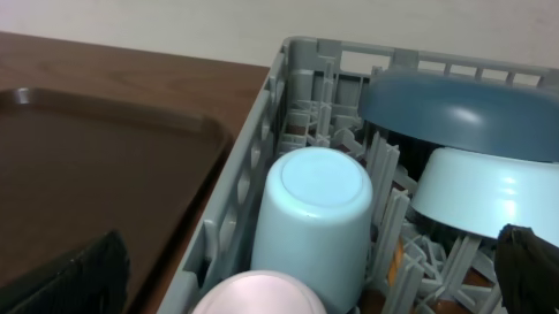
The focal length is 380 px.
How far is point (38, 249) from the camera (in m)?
0.275
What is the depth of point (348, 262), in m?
0.190
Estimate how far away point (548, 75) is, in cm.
44.0
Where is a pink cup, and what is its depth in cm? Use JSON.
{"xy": [261, 307], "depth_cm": 14.1}
